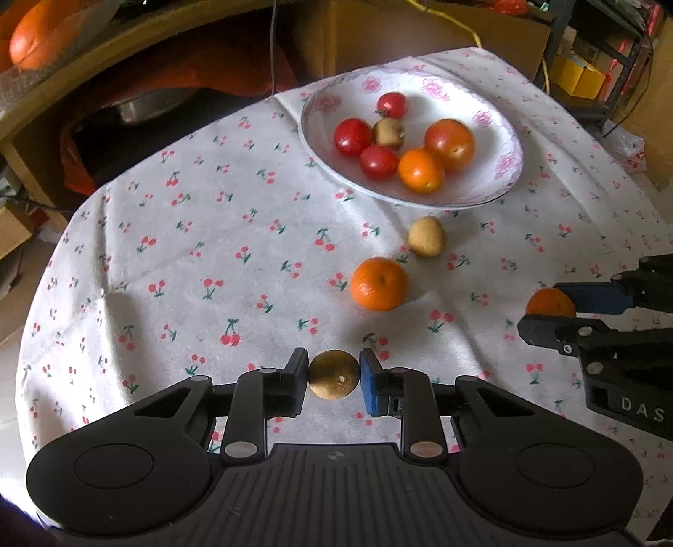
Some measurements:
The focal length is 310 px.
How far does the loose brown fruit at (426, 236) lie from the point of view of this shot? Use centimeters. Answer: 18.6
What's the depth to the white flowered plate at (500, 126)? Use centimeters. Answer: 22.1
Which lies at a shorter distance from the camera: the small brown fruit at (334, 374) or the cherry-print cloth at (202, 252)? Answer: small brown fruit
